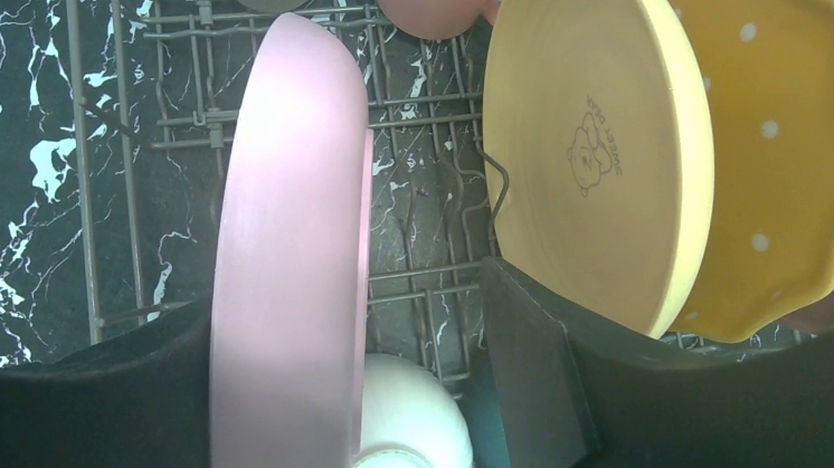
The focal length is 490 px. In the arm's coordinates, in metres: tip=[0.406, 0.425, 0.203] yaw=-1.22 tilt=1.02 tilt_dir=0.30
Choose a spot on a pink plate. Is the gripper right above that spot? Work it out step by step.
Pink plate: at (290, 295)
Spot straight below the gripper: (362, 262)
Error right in the image: about -0.017 m
Error up in the image: about -0.008 m
Image right, in the arm's axes = (cos(yaw), sin(yaw)) = (cos(-1.22), sin(-1.22)) = (0.344, -0.939)
Image up, in the arm's axes = (-sin(yaw), cos(yaw)) = (0.939, 0.344)
Move = error right * image right + error up * image up = -0.017 * (0.344, -0.939) + (-0.008) * (0.939, 0.344) = (-0.013, 0.013) m
Target = tip + move = (0.406, 0.425) + (-0.013, 0.013) = (0.393, 0.438) m
Length of the move = sqrt((-0.013)^2 + 0.013^2) = 0.018 m
Lined up (within 0.02 m)? 0.018 < 0.02, so yes
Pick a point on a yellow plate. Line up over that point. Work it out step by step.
Yellow plate: at (770, 21)
Spot straight below the gripper: (362, 262)
Error right in the image: about 0.169 m
Error up in the image: about 0.098 m
Image right, in the arm's axes = (cos(yaw), sin(yaw)) = (cos(-1.22), sin(-1.22)) = (0.344, -0.939)
Image up, in the arm's axes = (-sin(yaw), cos(yaw)) = (0.939, 0.344)
Move = error right * image right + error up * image up = 0.169 * (0.344, -0.939) + 0.098 * (0.939, 0.344) = (0.150, -0.125) m
Target = tip + move = (0.406, 0.425) + (0.150, -0.125) = (0.556, 0.300) m
Length of the move = sqrt(0.150^2 + (-0.125)^2) = 0.195 m
Lined up before the move (within 0.02 m)? 0.195 >= 0.02, so no
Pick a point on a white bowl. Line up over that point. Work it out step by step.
White bowl: at (415, 433)
Spot straight below the gripper: (362, 262)
Error right in the image: about 0.034 m
Error up in the image: about -0.087 m
Image right, in the arm's axes = (cos(yaw), sin(yaw)) = (cos(-1.22), sin(-1.22)) = (0.344, -0.939)
Image up, in the arm's axes = (-sin(yaw), cos(yaw)) = (0.939, 0.344)
Move = error right * image right + error up * image up = 0.034 * (0.344, -0.939) + (-0.087) * (0.939, 0.344) = (-0.070, -0.062) m
Target = tip + move = (0.406, 0.425) + (-0.070, -0.062) = (0.336, 0.363) m
Length of the move = sqrt((-0.070)^2 + (-0.062)^2) = 0.094 m
Lined up before the move (within 0.02 m)? 0.094 >= 0.02, so no
